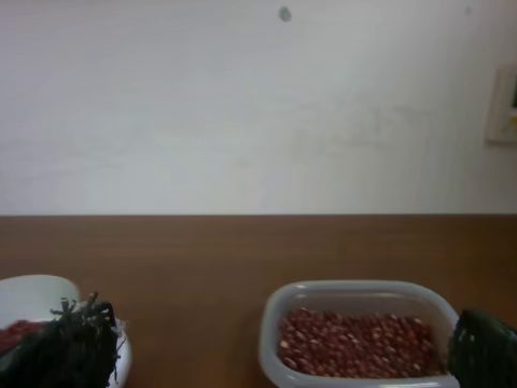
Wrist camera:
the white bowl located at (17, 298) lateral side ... Left
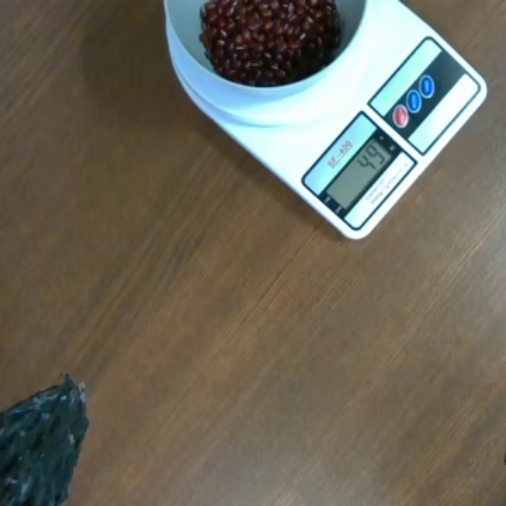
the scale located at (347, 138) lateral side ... Right
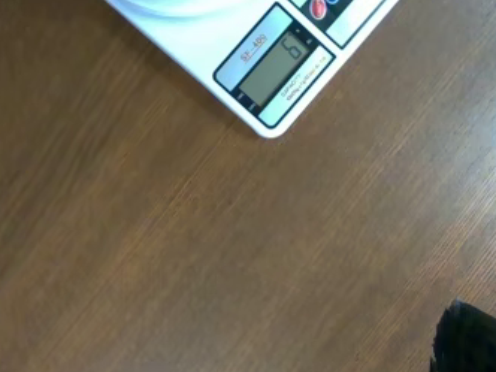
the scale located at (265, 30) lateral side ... Right
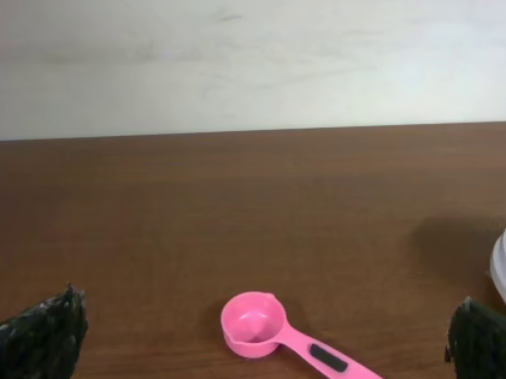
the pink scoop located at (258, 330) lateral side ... Left
